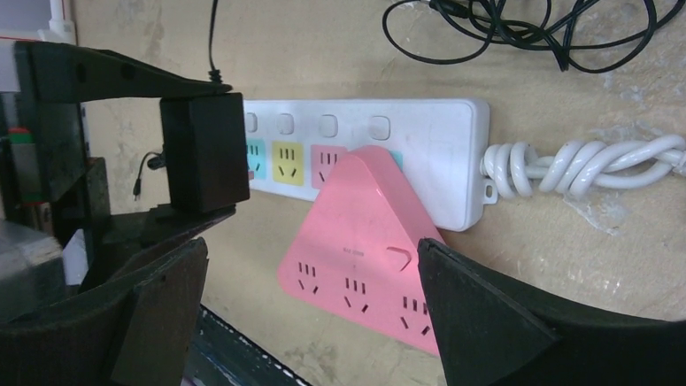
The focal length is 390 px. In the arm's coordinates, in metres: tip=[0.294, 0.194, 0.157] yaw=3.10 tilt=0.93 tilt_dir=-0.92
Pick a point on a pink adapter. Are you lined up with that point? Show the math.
Pink adapter: at (348, 266)
Spot straight below the gripper: (434, 200)
Gap right in the image ≈ -0.045 m
Gap up in the image ≈ -0.046 m
Image right, in the arm's axes = (cos(yaw), sin(yaw)) = (cos(3.10), sin(3.10)) = (-0.999, 0.042)
Image up, in the arm's axes = (-sin(yaw), cos(yaw)) = (-0.042, -0.999)
Move = gap right * image right + gap up * image up = -0.045 * (-0.999, 0.042) + (-0.046) * (-0.042, -0.999) = (0.047, 0.044) m
Goal = tip + move = (0.294, 0.194) + (0.047, 0.044) = (0.341, 0.238) m
Length of the move = sqrt(0.047^2 + 0.044^2) = 0.064 m
Lined up (within 0.02 m)? 0.064 >= 0.02, so no
